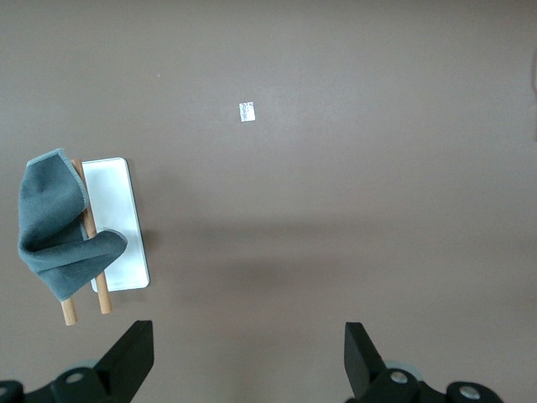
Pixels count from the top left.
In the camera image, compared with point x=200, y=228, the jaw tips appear lower.
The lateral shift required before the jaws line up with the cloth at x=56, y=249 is 26.8 centimetres left.
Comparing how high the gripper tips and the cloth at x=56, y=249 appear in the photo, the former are lower.
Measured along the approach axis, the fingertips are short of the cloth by 25.2 centimetres.
